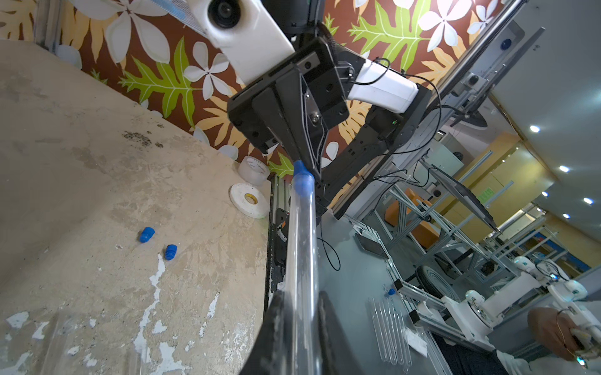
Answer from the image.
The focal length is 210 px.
lens-to-tube at [301, 247] distance (centimeters): 9.8
which farther the stopper at [302, 180] vs the surface at [418, 360]: surface at [418, 360]
the surface at [71, 307] distance from viewpoint (centimeters): 24.0
the surface at [93, 361] range from camera (centimeters): 22.2
the surface at [227, 19] depth (from camera) (centimeters): 12.7
estimated depth of the surface at [113, 75] (centimeters): 64.2
range the surface at [71, 307] to the tube at [301, 247] (centimeters): 31.5
the surface at [426, 192] camera depth (centimeters): 83.8
